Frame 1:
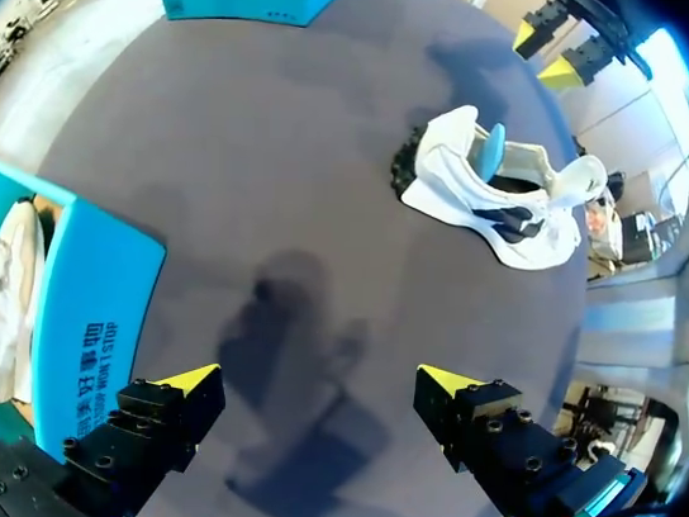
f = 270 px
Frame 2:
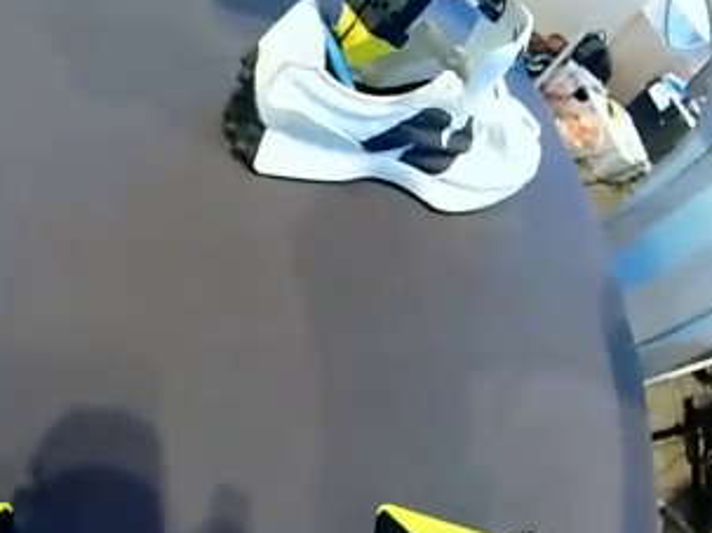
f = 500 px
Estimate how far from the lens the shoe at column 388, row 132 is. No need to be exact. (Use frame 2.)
approx. 13 in
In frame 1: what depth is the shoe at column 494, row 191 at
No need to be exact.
approx. 8 in
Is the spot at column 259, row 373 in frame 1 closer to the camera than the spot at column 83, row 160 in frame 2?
yes
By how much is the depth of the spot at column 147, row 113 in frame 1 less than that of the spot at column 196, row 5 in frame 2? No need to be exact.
7 in
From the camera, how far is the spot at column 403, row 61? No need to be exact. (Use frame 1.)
approx. 13 in
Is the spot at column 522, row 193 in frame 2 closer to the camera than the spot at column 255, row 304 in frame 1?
no
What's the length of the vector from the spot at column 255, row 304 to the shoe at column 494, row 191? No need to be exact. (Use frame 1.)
approx. 10 in
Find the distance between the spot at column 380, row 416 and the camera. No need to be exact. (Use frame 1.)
approx. 10 in
